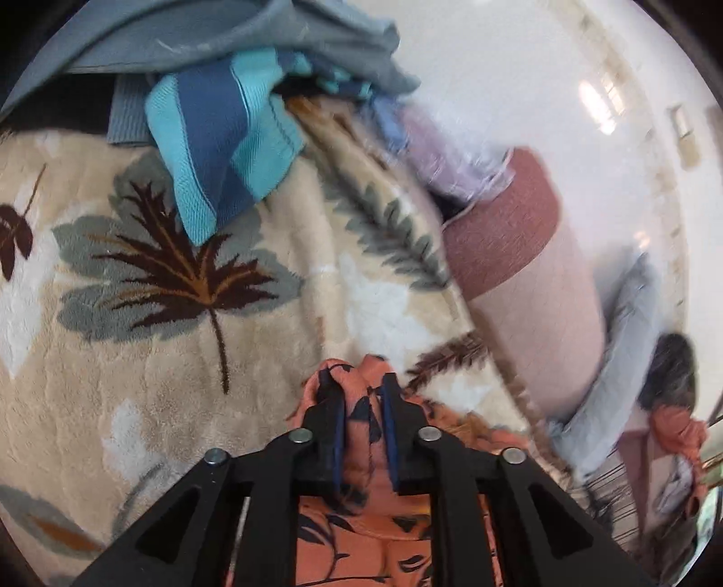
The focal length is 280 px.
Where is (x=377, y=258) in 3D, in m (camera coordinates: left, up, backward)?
(-0.015, 0.046, -0.239)

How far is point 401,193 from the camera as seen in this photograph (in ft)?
0.759

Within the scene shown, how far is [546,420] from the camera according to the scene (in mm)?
549

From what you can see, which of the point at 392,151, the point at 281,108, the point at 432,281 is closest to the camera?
the point at 281,108

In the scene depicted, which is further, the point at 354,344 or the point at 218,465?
the point at 354,344

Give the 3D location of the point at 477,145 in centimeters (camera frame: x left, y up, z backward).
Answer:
(-21.6, 30.5, -41.3)

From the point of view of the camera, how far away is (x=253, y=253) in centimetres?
16.3

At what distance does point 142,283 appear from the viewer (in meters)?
0.112

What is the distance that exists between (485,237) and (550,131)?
1.235 ft

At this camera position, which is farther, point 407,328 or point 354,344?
point 407,328

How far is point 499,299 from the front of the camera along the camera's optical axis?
1.295 feet

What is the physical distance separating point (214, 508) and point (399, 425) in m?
0.061

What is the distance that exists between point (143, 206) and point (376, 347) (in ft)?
0.634

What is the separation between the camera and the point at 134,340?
0.102m

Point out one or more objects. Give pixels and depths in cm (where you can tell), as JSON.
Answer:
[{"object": "beige leaf-patterned blanket", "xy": [158, 316], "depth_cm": 11.4}, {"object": "pink bolster", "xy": [533, 280], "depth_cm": 36.6}, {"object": "grey garment", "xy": [225, 35]}]

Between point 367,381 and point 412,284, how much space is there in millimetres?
159

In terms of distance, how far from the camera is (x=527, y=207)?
0.339 metres

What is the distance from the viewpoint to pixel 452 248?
0.390 m
